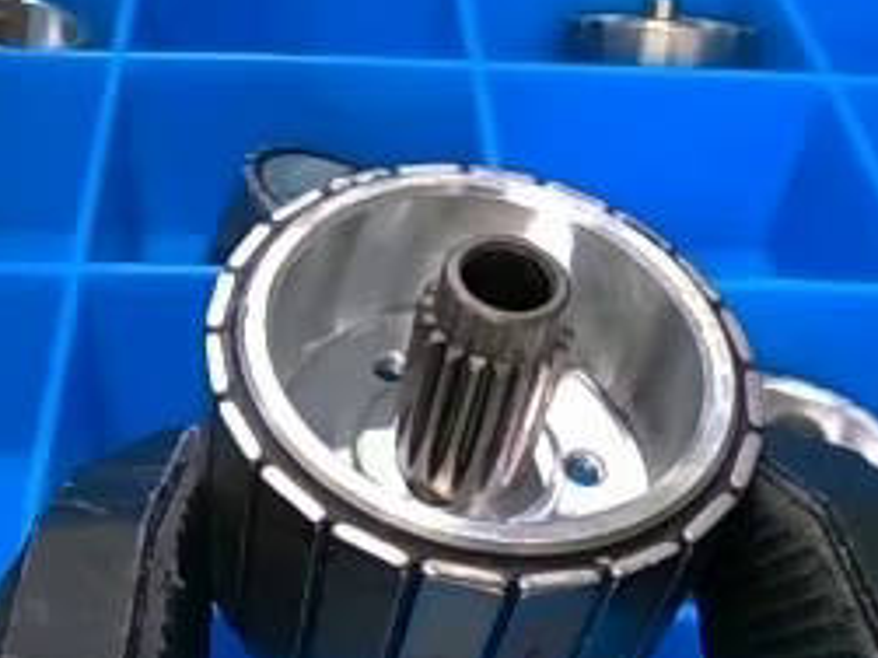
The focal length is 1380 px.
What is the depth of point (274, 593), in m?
0.086
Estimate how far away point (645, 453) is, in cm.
8.8
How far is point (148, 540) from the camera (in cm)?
7.8
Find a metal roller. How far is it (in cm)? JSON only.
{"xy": [484, 425], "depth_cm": 8.2}
